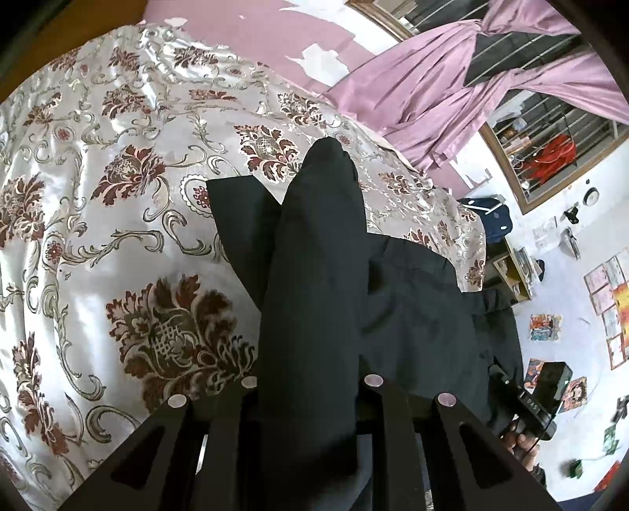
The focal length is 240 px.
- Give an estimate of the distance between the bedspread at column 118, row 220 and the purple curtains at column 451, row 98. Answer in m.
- 1.242 meters
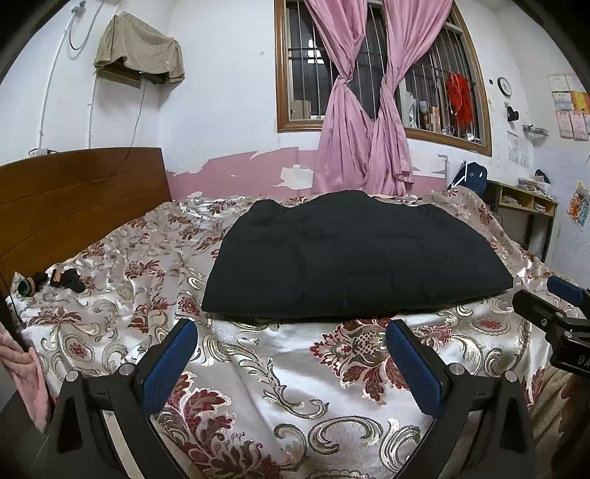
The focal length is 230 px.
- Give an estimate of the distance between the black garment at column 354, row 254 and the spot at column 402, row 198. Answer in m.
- 1.204 meters
